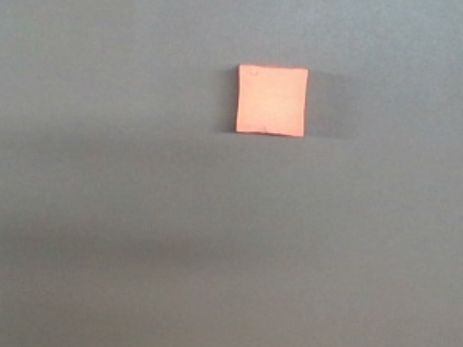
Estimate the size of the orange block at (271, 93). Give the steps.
Actual size ≈ 5.9 cm
Endpoints: (269, 134), (273, 68)
Size in the image = √((273 - 269)² + (134 - 68)²) = 66 px
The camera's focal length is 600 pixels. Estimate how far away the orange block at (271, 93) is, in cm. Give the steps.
Depth = focal length · actual size / size in the image = 600 · 5.9 / 66 = 53.6 cm
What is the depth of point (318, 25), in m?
0.574
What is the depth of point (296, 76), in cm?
53.4
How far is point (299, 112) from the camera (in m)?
0.541
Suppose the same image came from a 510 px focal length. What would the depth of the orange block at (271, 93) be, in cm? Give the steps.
Depth = focal length · actual size / size in the image = 510 · 5.9 / 66 = 45.6 cm
